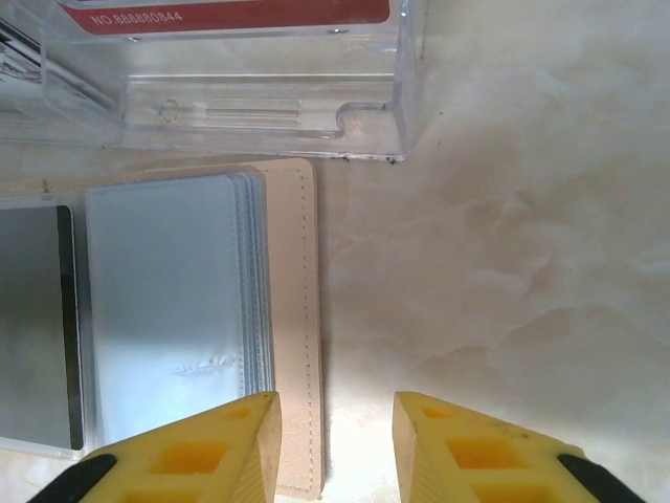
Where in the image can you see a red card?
(225, 14)

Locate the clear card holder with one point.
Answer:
[263,116]

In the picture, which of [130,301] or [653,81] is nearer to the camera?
[653,81]

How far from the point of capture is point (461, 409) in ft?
0.26

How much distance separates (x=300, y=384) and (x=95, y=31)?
11.8 centimetres

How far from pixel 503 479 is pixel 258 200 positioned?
9.9 centimetres

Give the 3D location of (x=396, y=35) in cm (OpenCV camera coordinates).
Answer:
(1.7, -6.2, 11.6)

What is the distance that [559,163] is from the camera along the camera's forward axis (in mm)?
108

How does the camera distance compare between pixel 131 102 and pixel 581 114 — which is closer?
pixel 581 114

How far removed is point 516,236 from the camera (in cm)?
11.1

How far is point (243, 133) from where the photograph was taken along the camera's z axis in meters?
0.13

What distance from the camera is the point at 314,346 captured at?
0.13 metres

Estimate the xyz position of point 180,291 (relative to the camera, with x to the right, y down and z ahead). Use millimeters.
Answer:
(-49, 11, 130)

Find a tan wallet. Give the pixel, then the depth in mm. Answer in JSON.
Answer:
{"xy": [300, 315], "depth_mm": 128}

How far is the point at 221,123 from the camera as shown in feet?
0.43

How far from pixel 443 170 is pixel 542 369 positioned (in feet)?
0.20

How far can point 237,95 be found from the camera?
13.0 cm

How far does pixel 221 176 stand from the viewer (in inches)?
5.19

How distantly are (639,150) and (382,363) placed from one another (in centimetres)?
8.8
